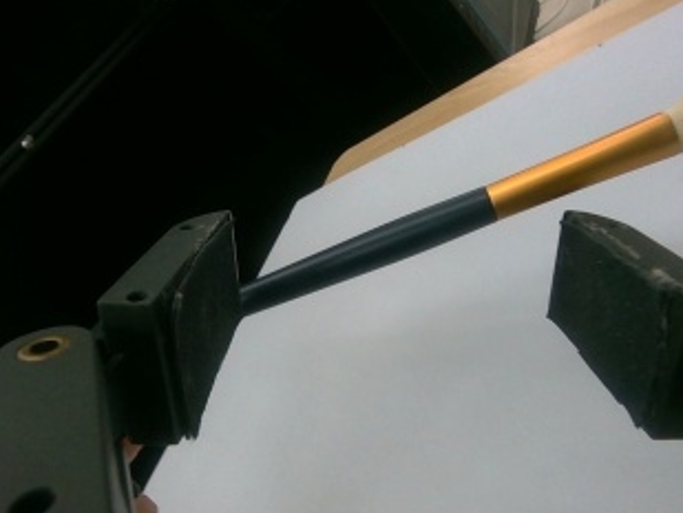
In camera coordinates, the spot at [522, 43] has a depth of 176.4 cm.
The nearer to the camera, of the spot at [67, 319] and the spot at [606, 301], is the spot at [606, 301].
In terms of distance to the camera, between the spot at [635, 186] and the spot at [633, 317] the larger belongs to the spot at [635, 186].
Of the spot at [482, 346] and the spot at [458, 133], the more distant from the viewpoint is the spot at [458, 133].
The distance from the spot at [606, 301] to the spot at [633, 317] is 0.8 cm.
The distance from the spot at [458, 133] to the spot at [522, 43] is 161.9 cm.
